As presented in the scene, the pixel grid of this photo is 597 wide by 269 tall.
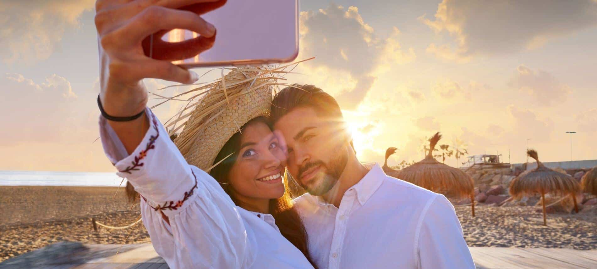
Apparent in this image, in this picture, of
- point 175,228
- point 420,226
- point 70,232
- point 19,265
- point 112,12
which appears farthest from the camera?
point 70,232

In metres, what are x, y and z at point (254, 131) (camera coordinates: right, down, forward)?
(-0.26, -0.01, 2.29)

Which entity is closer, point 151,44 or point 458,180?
point 151,44

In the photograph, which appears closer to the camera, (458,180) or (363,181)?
(363,181)

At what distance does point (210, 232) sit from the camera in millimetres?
1175

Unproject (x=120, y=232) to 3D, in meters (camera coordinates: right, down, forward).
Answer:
(-6.67, 3.66, 14.69)

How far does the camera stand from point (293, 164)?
2.52 m

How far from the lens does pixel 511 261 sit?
540 centimetres

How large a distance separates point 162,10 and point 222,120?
1.37m

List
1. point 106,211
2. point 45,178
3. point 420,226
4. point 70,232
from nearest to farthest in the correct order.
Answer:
point 420,226 < point 70,232 < point 106,211 < point 45,178

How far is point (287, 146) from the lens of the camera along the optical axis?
2516mm

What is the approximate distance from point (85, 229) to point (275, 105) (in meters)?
16.4

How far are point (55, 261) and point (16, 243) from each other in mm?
10790

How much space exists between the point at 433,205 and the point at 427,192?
12cm

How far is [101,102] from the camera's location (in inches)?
32.7

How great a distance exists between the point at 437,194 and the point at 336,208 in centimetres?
61

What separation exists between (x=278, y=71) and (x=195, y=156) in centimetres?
61

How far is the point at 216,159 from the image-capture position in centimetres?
223

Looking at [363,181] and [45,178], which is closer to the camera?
[363,181]

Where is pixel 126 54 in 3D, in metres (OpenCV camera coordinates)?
(-0.32, -0.15, 0.72)

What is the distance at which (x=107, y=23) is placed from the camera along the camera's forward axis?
722 mm

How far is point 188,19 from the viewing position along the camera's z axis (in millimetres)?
687

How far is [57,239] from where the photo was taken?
1382cm
